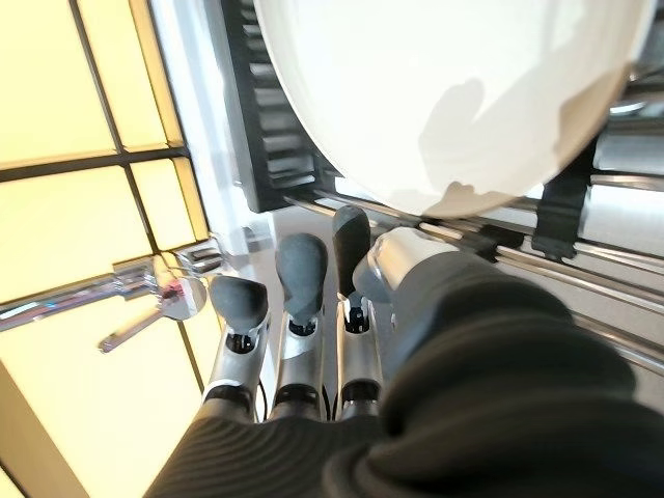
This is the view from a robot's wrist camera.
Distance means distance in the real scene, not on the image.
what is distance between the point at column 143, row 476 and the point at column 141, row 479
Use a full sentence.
The distance separating the point at column 143, row 476 and the point at column 141, row 479 is roughly 0.5 cm.
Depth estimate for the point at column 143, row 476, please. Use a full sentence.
The point at column 143, row 476 sits 43.6 cm from the camera.
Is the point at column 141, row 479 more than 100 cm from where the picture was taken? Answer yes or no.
no
